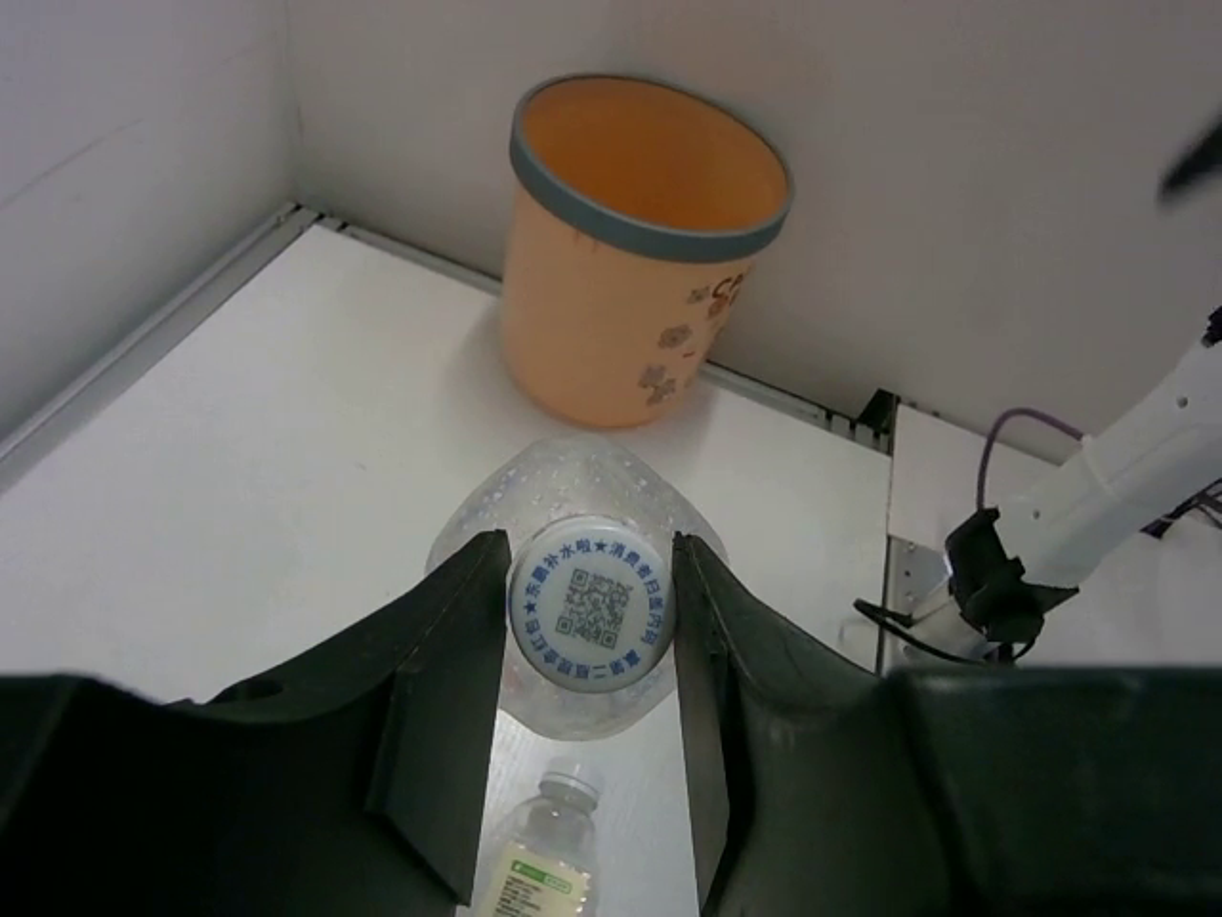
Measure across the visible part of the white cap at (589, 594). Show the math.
True size ≈ 3.0 cm
Edges: (583, 516), (597, 693)
Apparent size = √((597 - 583)² + (693 - 516)²) = 178 px
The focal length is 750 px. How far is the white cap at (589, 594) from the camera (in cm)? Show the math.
Depth = focal length · true size / apparent size = 750 · 3.0 / 178 = 12.6 cm
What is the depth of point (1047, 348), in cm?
77.9
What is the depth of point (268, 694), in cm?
7.1
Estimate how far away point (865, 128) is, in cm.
67.8
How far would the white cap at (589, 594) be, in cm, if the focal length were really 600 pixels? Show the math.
Depth = focal length · true size / apparent size = 600 · 3.0 / 178 = 10.1 cm
